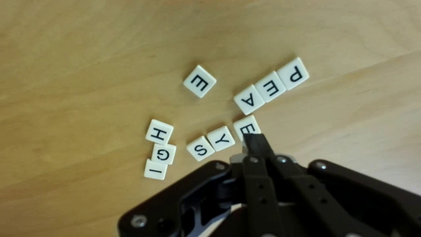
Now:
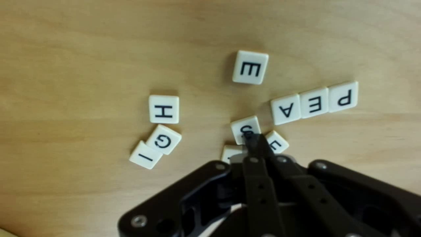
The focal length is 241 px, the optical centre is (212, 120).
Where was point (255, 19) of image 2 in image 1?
[191, 42]
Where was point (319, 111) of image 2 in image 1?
[277, 92]
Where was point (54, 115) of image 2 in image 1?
[82, 157]
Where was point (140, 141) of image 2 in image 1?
[147, 159]
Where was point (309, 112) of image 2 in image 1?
[269, 95]
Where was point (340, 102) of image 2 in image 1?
[293, 78]
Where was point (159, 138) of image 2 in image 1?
[159, 153]
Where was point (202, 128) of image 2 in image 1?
[190, 135]
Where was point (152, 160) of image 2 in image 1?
[161, 172]
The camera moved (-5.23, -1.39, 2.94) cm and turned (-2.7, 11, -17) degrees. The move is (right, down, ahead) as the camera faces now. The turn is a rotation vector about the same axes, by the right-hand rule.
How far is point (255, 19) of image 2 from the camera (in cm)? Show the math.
In image 1: (191, 42)
Lens distortion: small
Without the rotation = (191, 42) rotated by (2.7, -11, 17) degrees = (170, 17)
Disparity in x = 170 − 255 = -85 px
Pixels from centre = 170 − 212 = -42 px
Depth = (focal length × move right − pixels from centre × move ahead) / disparity = (241 × (-5.23) − (-42) × 2.94) / (-85) = (-1260.43 − (-123.48)) / (-85) = -1136.95 / (-85) = 13.4 cm
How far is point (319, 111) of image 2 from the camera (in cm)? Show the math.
In image 1: (277, 92)
Lens distortion: small
Without the rotation = (277, 92) rotated by (2.7, -11, 17) degrees = (237, 95)
Disparity in x = 237 − 319 = -82 px
Pixels from centre = 237 − 212 = 25 px
Depth = (focal length × move right − pixels from centre × move ahead) / disparity = (241 × (-5.23) − 25 × 2.94) / (-82) = (-1260.43 − 73.5) / (-82) = -1333.93 / (-82) = 16.3 cm
